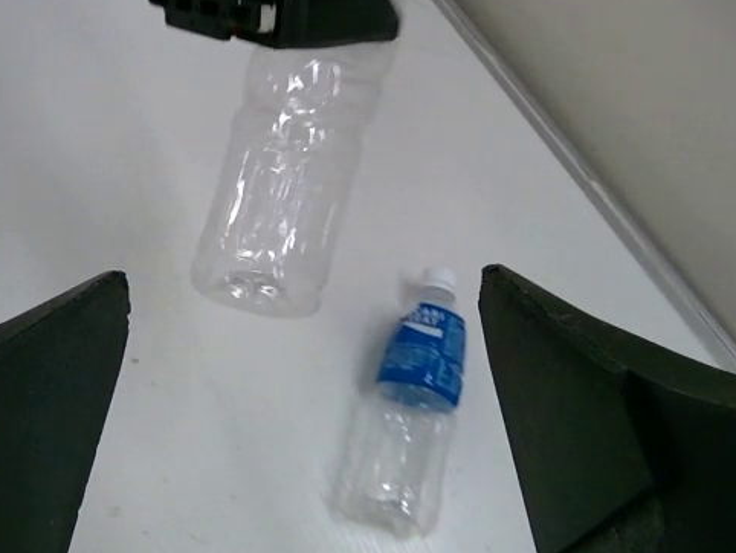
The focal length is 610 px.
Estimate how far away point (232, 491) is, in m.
0.443
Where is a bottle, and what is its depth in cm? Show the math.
Position in the image: (388, 486)
Edge pixels: (379, 526), (452, 272)
Apparent span = √((452 - 379)² + (526 - 272)²) = 264 px
Physical span ≈ 20.9 cm
Distance = focal length × physical span / apparent span = 610 × 20.9 / 264 = 48.3 cm
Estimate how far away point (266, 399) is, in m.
0.481
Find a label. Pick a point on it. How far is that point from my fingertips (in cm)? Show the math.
Where the fingertips would meet: at (303, 282), depth ≈ 14.9 cm
Label: at (425, 352), depth ≈ 46.3 cm
Forward = object depth - fingertip depth = 46.3 - 14.9 = 31.4 cm
Right of the fingertips ≈ 8.2 cm
Down from the fingertips ≈ 9.4 cm
Distance = √(forward² + right² + down²) = √(31.4² + 8.2² + 9.4²) = 33.8 cm
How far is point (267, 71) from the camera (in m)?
0.350
